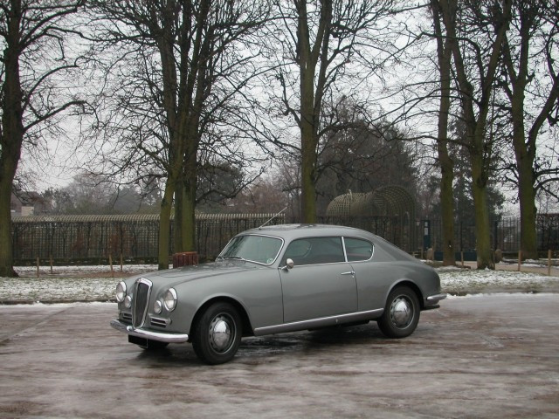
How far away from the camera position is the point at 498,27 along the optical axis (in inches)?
811

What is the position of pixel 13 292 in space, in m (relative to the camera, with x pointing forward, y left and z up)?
(15.77, 6.20, -1.94)

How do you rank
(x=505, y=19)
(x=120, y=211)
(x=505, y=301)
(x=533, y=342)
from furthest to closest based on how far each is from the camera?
(x=120, y=211)
(x=505, y=19)
(x=505, y=301)
(x=533, y=342)

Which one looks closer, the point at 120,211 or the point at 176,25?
the point at 176,25

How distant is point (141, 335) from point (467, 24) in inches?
686

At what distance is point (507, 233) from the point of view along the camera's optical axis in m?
35.0

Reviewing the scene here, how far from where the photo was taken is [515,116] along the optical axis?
2359 cm

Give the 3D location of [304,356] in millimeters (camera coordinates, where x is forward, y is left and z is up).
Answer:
(8492, -312, -1846)

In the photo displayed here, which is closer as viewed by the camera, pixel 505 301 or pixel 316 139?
pixel 505 301

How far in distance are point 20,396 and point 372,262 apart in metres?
4.99

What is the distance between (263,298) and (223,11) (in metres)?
14.1

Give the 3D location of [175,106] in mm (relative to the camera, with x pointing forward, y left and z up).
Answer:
(20844, 3187, 3160)

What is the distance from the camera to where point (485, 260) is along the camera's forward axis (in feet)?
69.1

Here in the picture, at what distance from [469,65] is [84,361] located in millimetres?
17228

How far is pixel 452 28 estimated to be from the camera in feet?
72.0

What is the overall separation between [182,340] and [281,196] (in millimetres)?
62174

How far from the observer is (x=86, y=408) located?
6.06m

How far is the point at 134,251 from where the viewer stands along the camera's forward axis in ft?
105

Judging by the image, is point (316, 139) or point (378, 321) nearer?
point (378, 321)

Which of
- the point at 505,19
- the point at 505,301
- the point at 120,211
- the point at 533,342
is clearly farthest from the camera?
the point at 120,211

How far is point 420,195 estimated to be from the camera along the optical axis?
70.4 m

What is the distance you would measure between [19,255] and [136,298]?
83.8 ft

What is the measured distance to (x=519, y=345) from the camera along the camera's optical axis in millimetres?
9047
